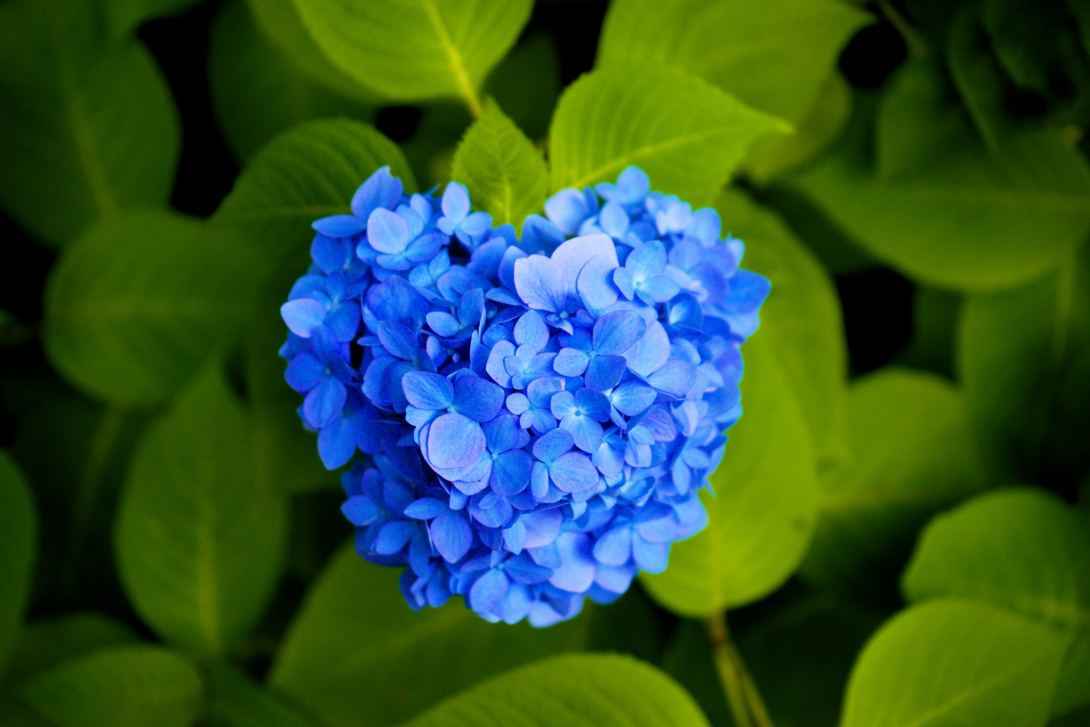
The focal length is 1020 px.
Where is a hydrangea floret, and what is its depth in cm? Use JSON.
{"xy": [522, 386], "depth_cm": 29.9}
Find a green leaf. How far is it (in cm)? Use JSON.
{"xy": [199, 522], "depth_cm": 48.8}
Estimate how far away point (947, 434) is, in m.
0.55
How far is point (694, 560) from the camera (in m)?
0.46
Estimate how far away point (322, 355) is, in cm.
31.7
